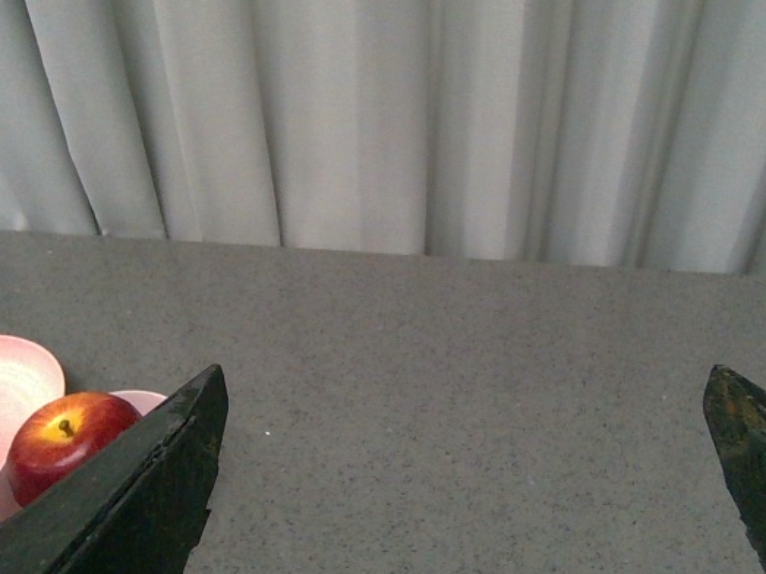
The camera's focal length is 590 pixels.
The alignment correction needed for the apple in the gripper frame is 22 cm left and 20 cm down.
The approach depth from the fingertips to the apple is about 17 cm.
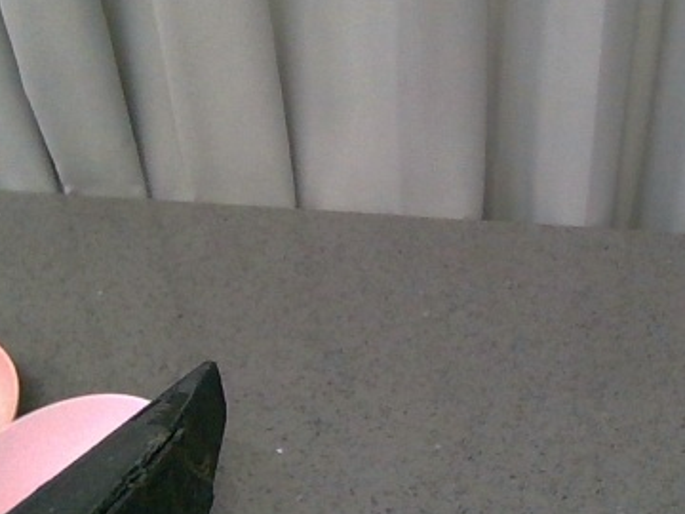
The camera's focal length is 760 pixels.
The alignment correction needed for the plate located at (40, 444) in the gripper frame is 24 cm left and 25 cm down.
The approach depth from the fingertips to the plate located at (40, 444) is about 22 cm.
